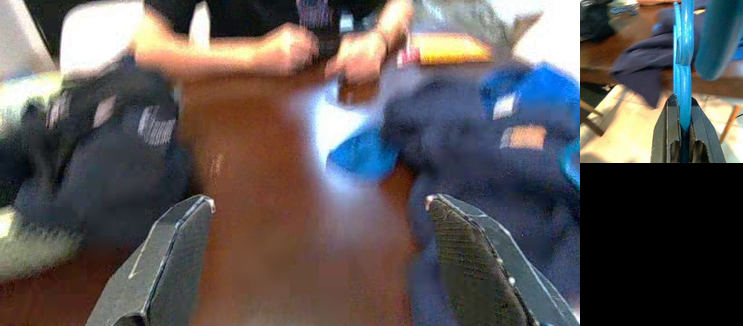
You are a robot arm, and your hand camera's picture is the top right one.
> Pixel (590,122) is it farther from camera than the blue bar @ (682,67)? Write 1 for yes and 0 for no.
1
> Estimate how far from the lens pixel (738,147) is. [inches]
31.2 in
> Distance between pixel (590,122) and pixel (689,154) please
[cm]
116.7 cm
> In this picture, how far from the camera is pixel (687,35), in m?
0.072 m
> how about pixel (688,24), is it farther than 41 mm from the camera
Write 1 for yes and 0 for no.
1
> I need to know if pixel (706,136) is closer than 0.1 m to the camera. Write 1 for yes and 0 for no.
1
